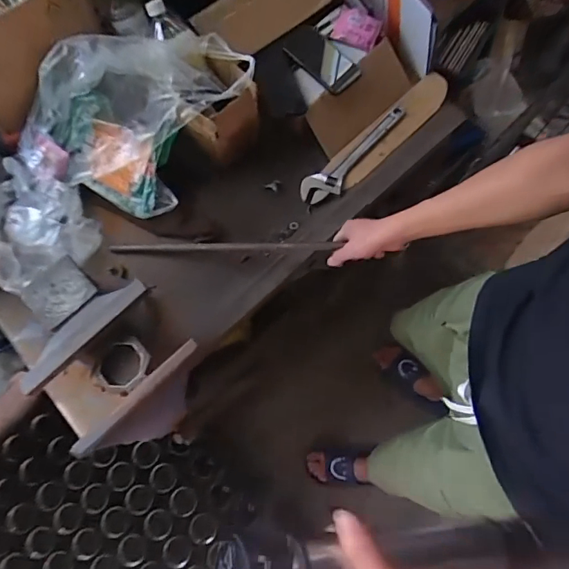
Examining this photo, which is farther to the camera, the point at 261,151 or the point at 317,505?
the point at 317,505

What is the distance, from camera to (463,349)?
0.644 metres

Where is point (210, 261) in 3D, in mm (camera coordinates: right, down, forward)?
(-141, -45, 856)

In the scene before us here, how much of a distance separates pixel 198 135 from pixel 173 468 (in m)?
0.838

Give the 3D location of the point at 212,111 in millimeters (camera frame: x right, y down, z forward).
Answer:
(-136, -327, 823)

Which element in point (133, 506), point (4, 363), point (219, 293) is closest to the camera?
point (219, 293)

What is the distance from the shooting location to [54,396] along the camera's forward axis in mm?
776

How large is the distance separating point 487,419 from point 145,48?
75.1 cm

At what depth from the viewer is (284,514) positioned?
1327 mm

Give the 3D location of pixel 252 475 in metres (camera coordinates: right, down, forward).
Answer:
(-0.094, 0.567, 1.355)

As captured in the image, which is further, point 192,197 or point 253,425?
point 253,425

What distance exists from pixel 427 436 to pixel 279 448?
28.39 inches

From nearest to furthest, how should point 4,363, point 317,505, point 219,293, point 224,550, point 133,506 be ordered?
point 224,550, point 219,293, point 4,363, point 133,506, point 317,505

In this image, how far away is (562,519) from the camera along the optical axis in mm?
450

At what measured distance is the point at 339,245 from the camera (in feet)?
2.535

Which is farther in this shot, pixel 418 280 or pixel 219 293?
pixel 418 280

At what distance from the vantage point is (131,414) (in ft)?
1.991

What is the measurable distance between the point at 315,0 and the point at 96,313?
0.816 meters

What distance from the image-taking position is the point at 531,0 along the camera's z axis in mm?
2108

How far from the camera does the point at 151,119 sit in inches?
31.15

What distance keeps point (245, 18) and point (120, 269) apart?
63.3 centimetres

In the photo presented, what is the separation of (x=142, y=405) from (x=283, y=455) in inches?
34.62

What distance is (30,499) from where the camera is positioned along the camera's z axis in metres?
1.163
